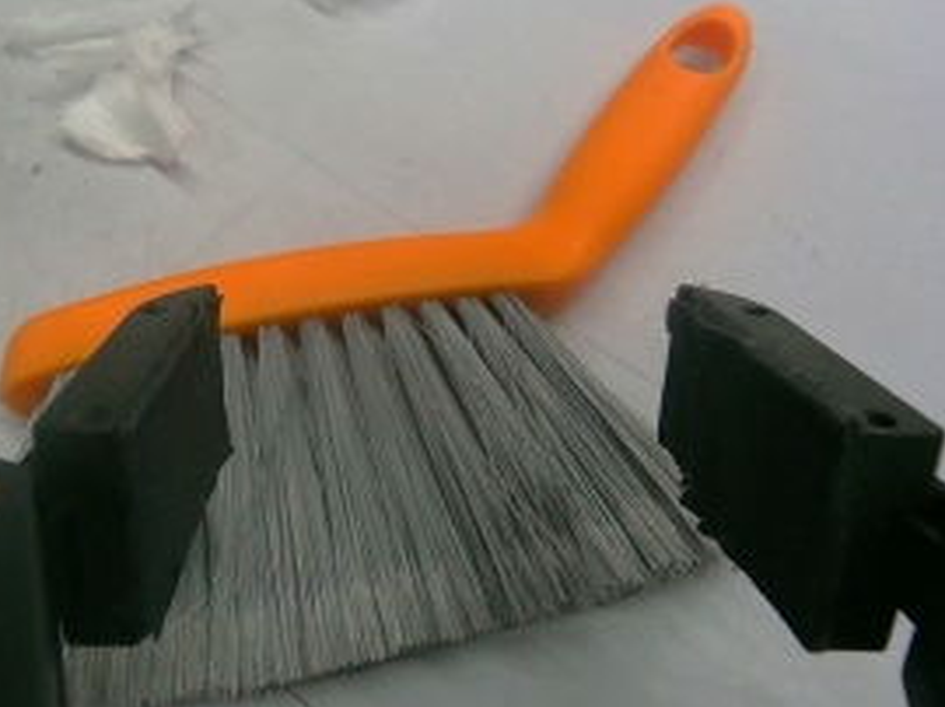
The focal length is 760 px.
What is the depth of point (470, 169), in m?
0.19
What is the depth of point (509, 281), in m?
0.16
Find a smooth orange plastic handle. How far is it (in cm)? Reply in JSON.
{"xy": [533, 257], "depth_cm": 16.3}
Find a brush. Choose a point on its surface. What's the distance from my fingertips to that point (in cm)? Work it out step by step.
Where the fingertips would meet: at (436, 341), depth: about 11.2 cm
Brush: at (442, 505), depth: about 12.6 cm
Forward = object depth - fingertip depth = 12.6 - 11.2 = 1.4 cm
Right of the fingertips: about 0.2 cm
Down from the fingertips: about 2.8 cm
Total distance = sqrt(forward^2 + right^2 + down^2) = sqrt(1.4^2 + 0.2^2 + 2.8^2) = 3.1 cm
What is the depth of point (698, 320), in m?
0.09
